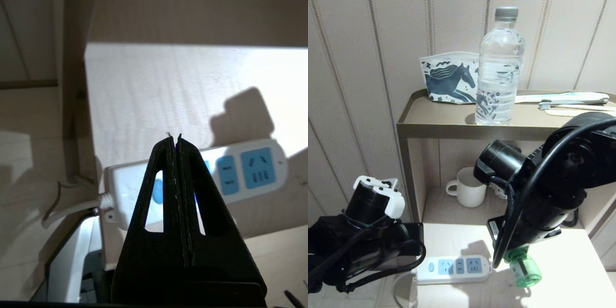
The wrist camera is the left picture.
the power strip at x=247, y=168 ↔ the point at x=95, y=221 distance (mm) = 572
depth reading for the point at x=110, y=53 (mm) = 249
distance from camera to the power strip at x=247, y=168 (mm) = 257
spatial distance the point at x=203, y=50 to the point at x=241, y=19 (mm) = 60
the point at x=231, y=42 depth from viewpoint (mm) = 290
